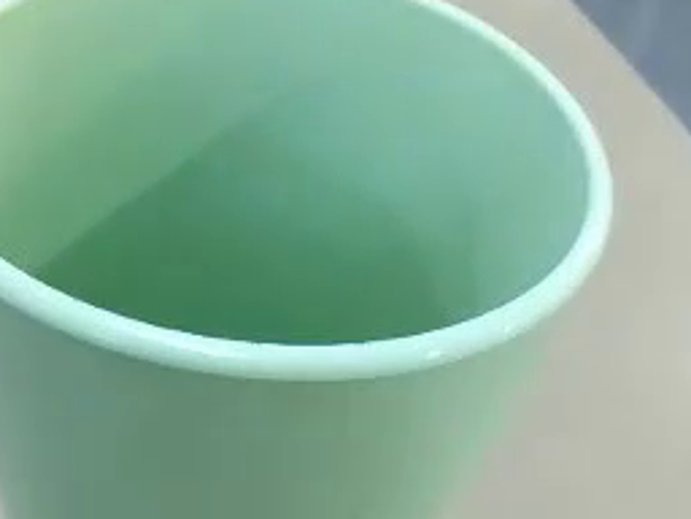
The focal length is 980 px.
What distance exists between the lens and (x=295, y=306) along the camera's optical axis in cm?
18.1

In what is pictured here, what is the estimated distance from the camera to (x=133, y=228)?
167 millimetres

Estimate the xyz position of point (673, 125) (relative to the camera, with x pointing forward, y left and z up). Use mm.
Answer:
(456, -159, 67)

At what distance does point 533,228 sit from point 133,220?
6.9 cm

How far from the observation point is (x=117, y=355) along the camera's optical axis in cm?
9.5

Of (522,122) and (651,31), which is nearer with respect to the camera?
(522,122)

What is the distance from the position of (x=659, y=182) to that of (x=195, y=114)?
1.000ft

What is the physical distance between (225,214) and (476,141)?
1.90 inches

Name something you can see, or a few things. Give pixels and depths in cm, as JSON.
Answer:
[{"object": "cup", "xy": [246, 382], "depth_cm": 9.6}]

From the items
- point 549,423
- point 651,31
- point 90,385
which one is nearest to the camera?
point 90,385

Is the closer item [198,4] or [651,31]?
[198,4]

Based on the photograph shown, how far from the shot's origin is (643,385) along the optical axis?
1.061 feet

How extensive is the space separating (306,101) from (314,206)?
0.063ft

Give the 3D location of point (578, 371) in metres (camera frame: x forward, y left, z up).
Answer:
(0.322, -0.079, -0.036)

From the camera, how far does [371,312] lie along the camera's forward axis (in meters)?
0.175

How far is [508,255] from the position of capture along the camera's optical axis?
0.145 m

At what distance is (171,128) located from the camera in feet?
0.525

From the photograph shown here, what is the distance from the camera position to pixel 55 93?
145 millimetres
